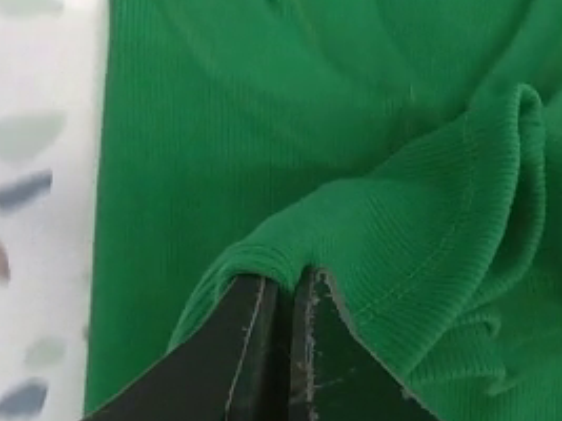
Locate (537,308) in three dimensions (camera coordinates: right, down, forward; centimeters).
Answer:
(5.9, 2.2, 18.8)

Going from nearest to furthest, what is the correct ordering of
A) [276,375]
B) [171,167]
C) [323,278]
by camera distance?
1. [276,375]
2. [323,278]
3. [171,167]

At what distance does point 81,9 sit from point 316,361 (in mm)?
145

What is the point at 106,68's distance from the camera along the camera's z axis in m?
0.216

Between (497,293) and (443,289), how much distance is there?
1.8cm

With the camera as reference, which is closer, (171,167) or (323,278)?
(323,278)

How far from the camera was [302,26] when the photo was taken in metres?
0.214

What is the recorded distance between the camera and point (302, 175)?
22.2 centimetres

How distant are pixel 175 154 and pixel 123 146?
14 mm

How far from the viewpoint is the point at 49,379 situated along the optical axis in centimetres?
23.1

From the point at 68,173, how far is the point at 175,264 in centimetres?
3.7

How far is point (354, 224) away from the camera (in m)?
0.162

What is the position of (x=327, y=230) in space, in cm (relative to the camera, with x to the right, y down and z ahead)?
(0.9, 0.4, 15.8)

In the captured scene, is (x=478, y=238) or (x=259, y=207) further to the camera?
(x=259, y=207)

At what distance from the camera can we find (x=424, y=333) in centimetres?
16.2

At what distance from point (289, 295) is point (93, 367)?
11.7 cm

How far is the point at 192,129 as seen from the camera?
21.6 centimetres

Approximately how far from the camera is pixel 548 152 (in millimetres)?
176

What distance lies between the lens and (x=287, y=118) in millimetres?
217

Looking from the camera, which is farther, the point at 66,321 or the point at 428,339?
the point at 66,321

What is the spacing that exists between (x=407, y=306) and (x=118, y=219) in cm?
9.0

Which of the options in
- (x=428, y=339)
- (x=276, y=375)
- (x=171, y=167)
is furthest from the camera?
(x=171, y=167)

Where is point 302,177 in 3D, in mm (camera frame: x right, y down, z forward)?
(6, -9, 222)
